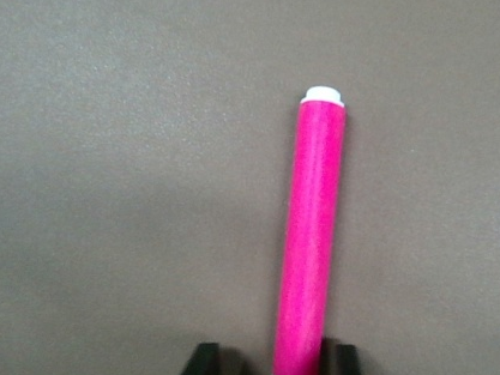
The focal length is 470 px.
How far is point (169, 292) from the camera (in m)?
0.166
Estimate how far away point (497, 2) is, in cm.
16.4
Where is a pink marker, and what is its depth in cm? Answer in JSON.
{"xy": [321, 109], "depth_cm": 15.4}
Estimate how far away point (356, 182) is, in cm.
16.4
